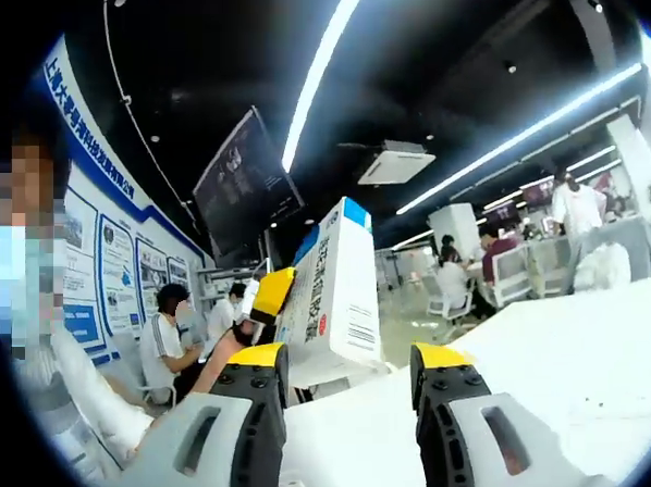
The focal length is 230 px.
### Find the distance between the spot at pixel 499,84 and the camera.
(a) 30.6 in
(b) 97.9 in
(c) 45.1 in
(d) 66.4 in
d

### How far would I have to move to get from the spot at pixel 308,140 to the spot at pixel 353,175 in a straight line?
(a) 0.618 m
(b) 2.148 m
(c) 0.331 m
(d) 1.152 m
d

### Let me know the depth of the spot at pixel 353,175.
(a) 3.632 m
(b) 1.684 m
a

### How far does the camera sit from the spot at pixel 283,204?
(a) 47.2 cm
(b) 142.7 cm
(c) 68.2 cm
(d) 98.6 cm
c

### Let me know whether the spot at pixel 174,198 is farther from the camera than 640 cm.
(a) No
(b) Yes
a

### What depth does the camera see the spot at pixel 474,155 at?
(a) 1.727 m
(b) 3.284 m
b

